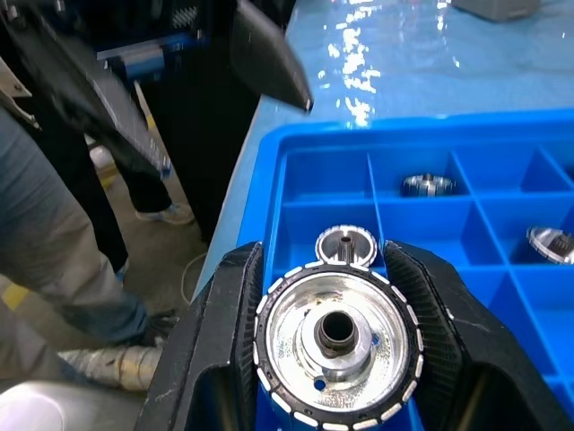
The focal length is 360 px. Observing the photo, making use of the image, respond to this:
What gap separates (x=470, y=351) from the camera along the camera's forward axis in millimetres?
60

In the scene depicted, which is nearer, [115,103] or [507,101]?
[115,103]

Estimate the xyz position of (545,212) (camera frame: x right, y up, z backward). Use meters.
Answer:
(0.150, 0.001, -0.197)

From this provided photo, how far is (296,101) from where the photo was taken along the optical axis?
0.14 meters

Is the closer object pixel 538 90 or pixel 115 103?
pixel 115 103

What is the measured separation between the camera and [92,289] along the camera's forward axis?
75.8cm

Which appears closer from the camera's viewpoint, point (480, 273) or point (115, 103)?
point (115, 103)

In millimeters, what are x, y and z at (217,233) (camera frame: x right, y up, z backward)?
(-45, -14, -253)

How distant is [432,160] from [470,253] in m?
0.07

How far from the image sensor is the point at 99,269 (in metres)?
0.76

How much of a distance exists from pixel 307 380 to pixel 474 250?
0.16 metres

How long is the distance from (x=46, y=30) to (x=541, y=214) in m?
0.25

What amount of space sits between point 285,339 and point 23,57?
125 mm

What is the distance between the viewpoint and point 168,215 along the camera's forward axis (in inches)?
52.98

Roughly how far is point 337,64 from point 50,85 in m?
0.43

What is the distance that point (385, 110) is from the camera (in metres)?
0.37

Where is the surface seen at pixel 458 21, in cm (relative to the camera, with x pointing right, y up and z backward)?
(28.6, 30.8, -55.9)

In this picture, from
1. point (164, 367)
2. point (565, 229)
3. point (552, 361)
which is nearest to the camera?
point (164, 367)

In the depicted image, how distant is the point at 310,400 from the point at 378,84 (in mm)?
411

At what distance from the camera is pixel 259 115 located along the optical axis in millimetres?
387

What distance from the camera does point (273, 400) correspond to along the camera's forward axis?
7.1 cm

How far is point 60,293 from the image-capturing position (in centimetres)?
71.0

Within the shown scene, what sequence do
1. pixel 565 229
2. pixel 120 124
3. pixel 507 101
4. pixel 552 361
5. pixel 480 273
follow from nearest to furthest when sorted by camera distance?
pixel 120 124 → pixel 552 361 → pixel 480 273 → pixel 565 229 → pixel 507 101
